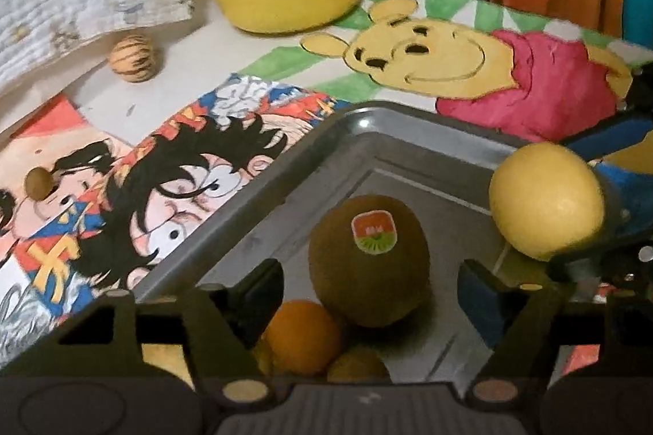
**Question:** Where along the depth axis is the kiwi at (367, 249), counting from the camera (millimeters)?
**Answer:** 173 mm

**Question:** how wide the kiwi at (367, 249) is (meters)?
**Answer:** 0.053 m

